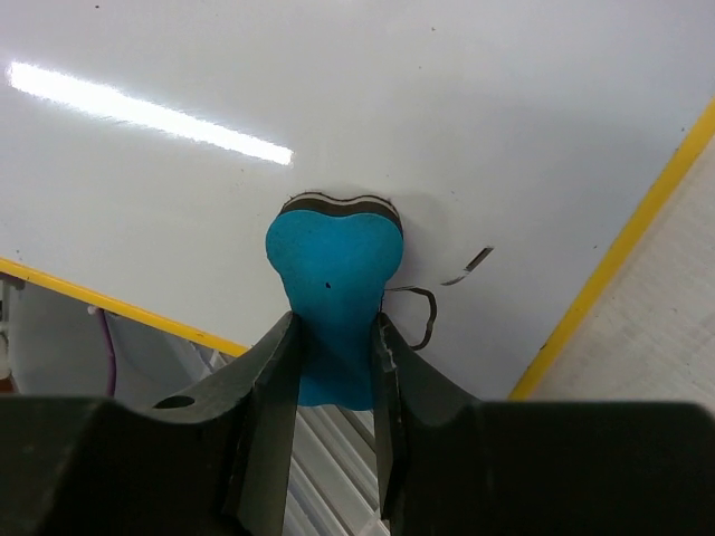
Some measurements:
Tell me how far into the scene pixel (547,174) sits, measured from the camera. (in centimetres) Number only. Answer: 13.9
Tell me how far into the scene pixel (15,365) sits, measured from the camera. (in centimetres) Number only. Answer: 70.8
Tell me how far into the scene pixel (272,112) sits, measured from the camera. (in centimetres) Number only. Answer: 13.5
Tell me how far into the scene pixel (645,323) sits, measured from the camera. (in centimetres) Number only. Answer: 13.1
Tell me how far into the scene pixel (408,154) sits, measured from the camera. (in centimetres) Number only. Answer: 13.9
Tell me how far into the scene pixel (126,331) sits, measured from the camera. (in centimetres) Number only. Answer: 38.5
